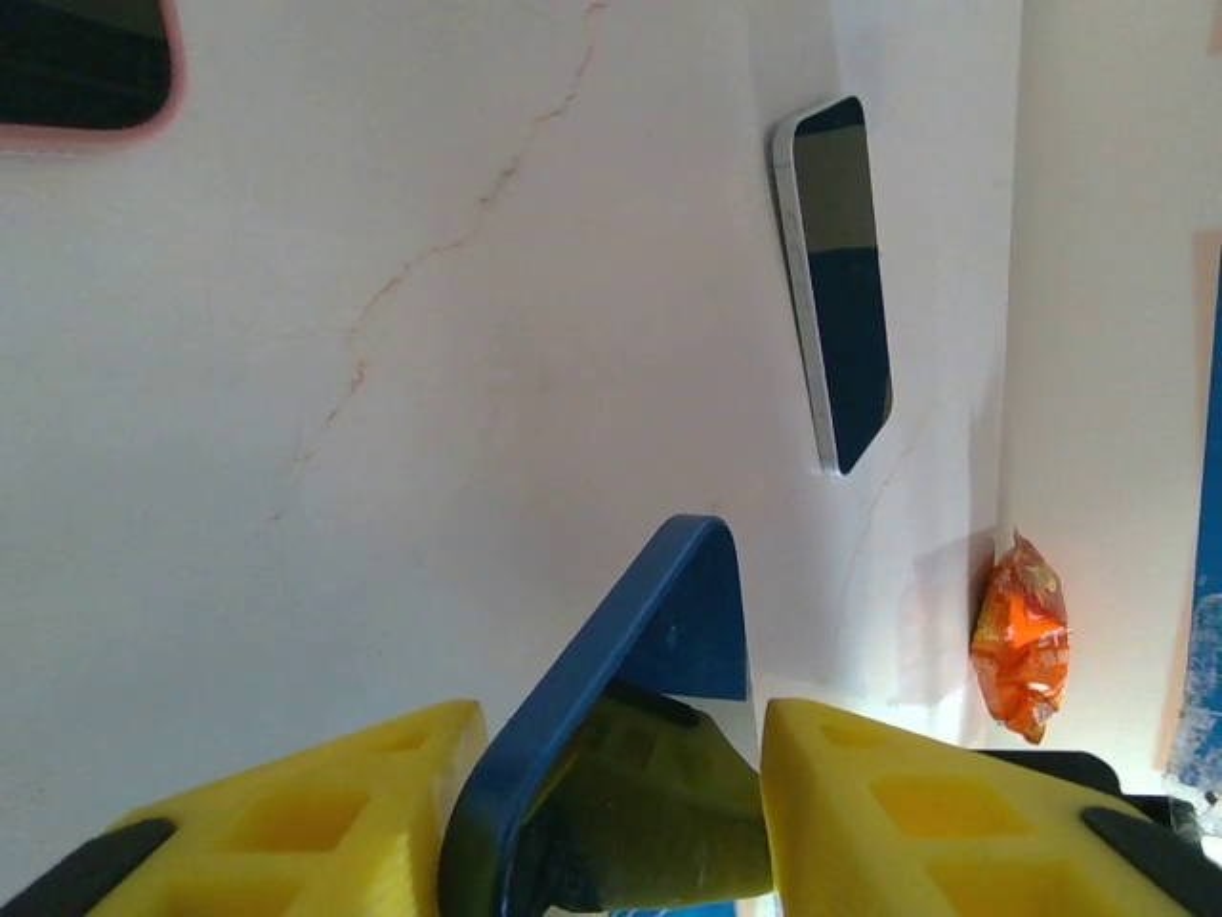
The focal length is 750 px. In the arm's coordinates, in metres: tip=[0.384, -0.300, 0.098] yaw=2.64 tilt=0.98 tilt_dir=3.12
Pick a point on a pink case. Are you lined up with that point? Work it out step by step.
Pink case: at (35, 138)
Spot straight below the gripper: (603, 730)
Gap right in the picture ≈ -0.040 m
Gap up in the picture ≈ 0.079 m
Picture right, in the arm's axes = (cos(yaw), sin(yaw)) = (cos(2.64), sin(2.64)) = (-0.877, 0.481)
Picture up, in the arm's axes = (-sin(yaw), cos(yaw)) = (-0.481, -0.877)
Move = gap right × picture right + gap up × picture up = -0.040 × (-0.877, 0.481) + 0.079 × (-0.481, -0.877) = (-0.003, -0.089) m
Target = tip + move = (0.384, -0.300) + (-0.003, -0.089) = (0.381, -0.389) m
Length of the move = √((-0.003)² + (-0.089)²) = 0.089 m
Lined up (within 0.02 m)? 0.089 ≥ 0.02, so no
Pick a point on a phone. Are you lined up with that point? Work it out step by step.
Phone: at (821, 153)
Spot straight below the gripper: (603, 730)
Gap right in the picture ≈ 0.202 m
Gap up in the picture ≈ 0.138 m
Picture right, in the arm's axes = (cos(yaw), sin(yaw)) = (cos(2.64), sin(2.64)) = (-0.877, 0.481)
Picture up, in the arm's axes = (-sin(yaw), cos(yaw)) = (-0.481, -0.877)
Move = gap right × picture right + gap up × picture up = 0.202 × (-0.877, 0.481) + 0.138 × (-0.481, -0.877) = (-0.244, -0.024) m
Target = tip + move = (0.384, -0.300) + (-0.244, -0.024) = (0.140, -0.324) m
Length of the move = √((-0.244)² + (-0.024)²) = 0.245 m
Lined up (within 0.02 m)? 0.245 ≥ 0.02, so no
